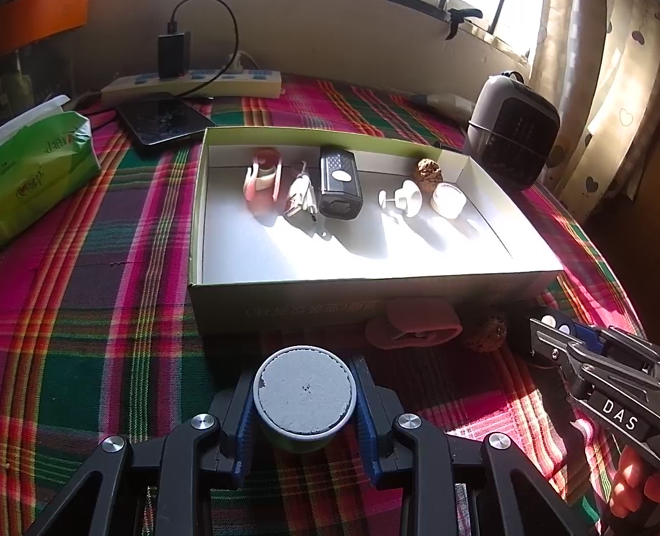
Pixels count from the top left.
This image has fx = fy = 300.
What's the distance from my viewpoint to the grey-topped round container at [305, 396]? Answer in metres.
About 0.092 metres.
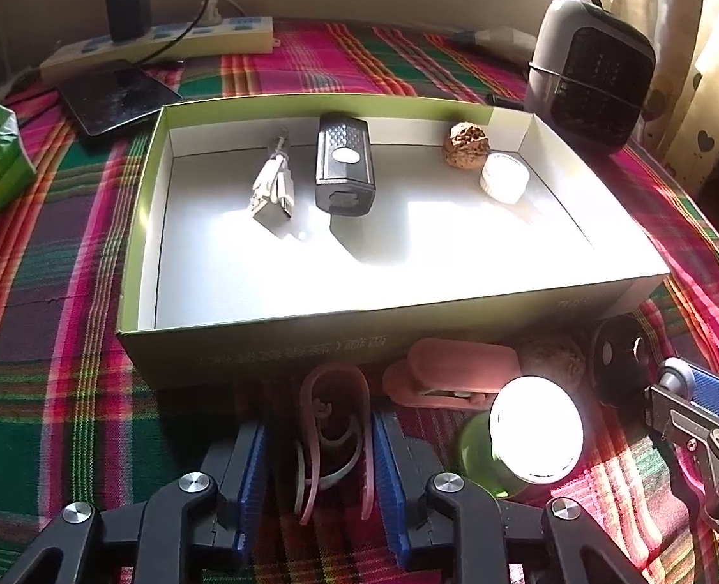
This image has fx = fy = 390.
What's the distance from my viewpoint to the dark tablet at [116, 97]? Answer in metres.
About 0.232 metres.
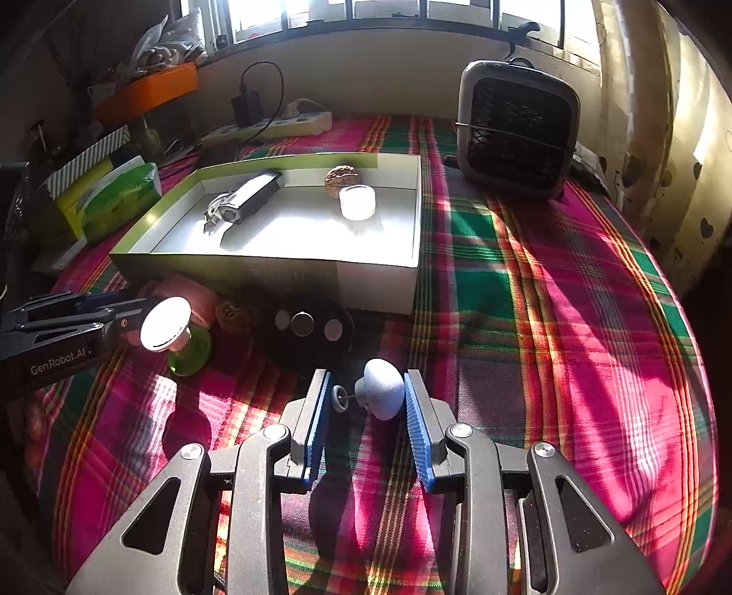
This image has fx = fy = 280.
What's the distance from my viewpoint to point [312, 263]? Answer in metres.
About 0.133 metres.
